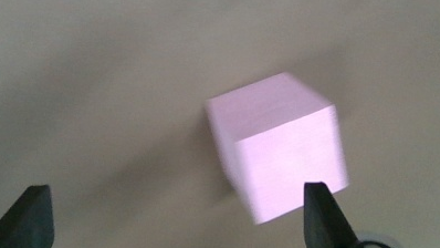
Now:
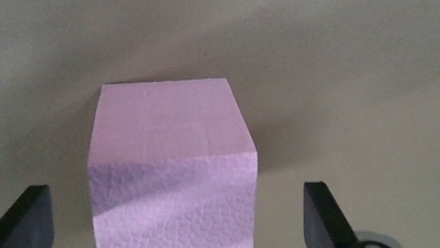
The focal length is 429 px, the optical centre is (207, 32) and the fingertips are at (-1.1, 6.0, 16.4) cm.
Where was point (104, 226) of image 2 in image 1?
[254, 179]
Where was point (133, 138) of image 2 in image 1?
[254, 121]
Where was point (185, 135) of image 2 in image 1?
[284, 110]
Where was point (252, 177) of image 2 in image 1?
[335, 122]
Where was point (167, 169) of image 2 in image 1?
[285, 130]
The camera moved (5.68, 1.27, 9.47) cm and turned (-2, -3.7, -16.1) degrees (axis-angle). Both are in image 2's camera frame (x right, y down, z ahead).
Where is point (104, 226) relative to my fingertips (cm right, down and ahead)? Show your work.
In image 1: (254, 179)
Lens distortion: small
Corrected for the turn = (254, 179) rotated by (2, 3.7, 16.1) degrees = (241, 175)
Disparity in x = 241 − 104 = 137 px
Pixels from centre = 241 − 207 = 34 px
Depth = (focal length × move right − pixels from centre × move ahead) / disparity = (429 × 5.68 − 34 × 9.47) / 137 = (2436.72 − 321.98) / 137 = 2114.74 / 137 = 15.4 cm
Right of the camera = (x − centre x) × depth / focal length = (104 − 207) × 15.4 / 429 = -3.7 cm
Down from the camera = (y − centre y) × depth / focal length = (226 − 32) × 15.4 / 429 = 7.0 cm
Offset = (right, down, depth) − fingertips = (-3.7, 7.0, 15.4) − (-1.1, 6.0, 16.4) = (-2.6, 1.0, -1.0) cm
Would closing now pinch that exact spot? maybe
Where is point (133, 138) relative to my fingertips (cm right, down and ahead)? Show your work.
In image 1: (254, 121)
Lens distortion: small
Corrected for the turn = (254, 121) rotated by (2, 3.7, 16.1) degrees = (257, 120)
Disparity in x = 257 − 133 = 124 px
Pixels from centre = 257 − 207 = 50 px
Depth = (focal length × move right − pixels from centre × move ahead) / disparity = (429 × 5.68 − 50 × 9.47) / 124 = (2436.72 − 473.5) / 124 = 1963.22 / 124 = 15.8 cm
Right of the camera = (x − centre x) × depth / focal length = (133 − 207) × 15.8 / 429 = -2.7 cm
Down from the camera = (y − centre y) × depth / focal length = (138 − 32) × 15.8 / 429 = 3.9 cm
Offset = (right, down, depth) − fingertips = (-2.7, 3.9, 15.8) − (-1.1, 6.0, 16.4) = (-1.6, -2.1, -0.6) cm
Would closing now pinch that exact spot? no
